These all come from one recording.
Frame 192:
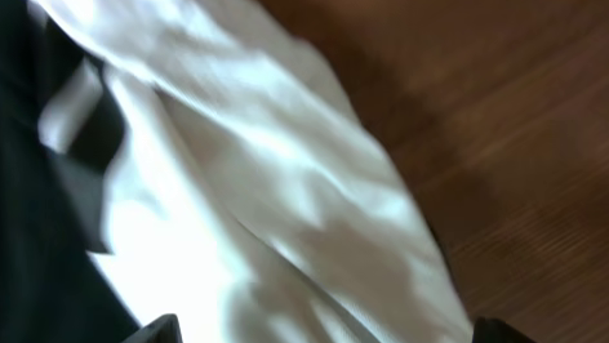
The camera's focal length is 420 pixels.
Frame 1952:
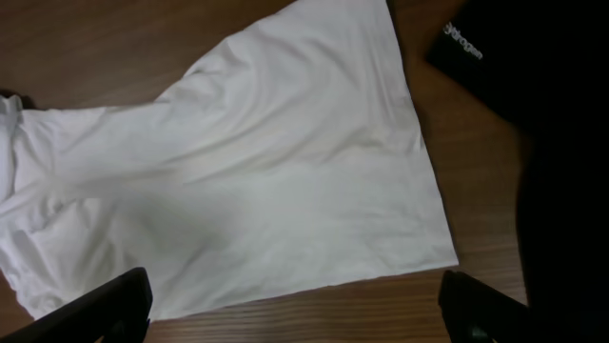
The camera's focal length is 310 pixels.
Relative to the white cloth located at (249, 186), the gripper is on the right.
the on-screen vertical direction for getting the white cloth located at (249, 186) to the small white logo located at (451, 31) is up
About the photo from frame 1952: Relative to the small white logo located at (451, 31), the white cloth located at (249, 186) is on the left in the image.
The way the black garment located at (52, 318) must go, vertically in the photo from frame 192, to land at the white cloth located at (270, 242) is up.
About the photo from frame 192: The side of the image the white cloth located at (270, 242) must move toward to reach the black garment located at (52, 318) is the left.
